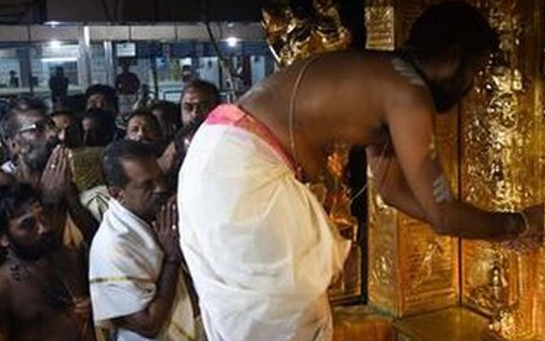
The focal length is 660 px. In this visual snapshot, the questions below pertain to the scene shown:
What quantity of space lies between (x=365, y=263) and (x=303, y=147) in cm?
126

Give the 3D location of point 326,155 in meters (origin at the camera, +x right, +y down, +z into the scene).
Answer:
(0.18, -0.05, 2.15)

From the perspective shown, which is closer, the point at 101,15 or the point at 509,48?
the point at 509,48

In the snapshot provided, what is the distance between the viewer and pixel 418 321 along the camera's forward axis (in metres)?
2.69

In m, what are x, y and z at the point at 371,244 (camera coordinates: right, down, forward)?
(0.43, 0.32, 2.88)

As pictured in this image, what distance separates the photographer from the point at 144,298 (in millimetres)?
2785

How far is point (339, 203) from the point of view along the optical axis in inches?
118

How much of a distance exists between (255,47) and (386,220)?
775 centimetres

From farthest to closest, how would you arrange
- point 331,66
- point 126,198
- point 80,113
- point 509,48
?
point 80,113
point 126,198
point 509,48
point 331,66

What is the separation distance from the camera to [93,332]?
298cm

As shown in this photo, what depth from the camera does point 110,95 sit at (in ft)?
19.3

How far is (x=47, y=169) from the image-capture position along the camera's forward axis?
3.85 meters

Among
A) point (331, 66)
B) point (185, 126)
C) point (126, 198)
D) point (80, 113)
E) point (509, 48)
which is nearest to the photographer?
point (331, 66)

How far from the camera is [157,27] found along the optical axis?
9039mm

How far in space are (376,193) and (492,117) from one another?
0.55 metres

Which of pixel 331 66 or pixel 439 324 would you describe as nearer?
pixel 331 66

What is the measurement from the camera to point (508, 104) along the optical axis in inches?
92.0

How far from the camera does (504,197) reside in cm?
241

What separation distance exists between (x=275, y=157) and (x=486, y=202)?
98 centimetres

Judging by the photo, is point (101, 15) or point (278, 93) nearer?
point (278, 93)

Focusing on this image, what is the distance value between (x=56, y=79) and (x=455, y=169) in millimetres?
8405

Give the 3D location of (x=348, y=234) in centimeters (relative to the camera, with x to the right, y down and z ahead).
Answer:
(34, 29, 300)

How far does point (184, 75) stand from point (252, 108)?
8799 mm
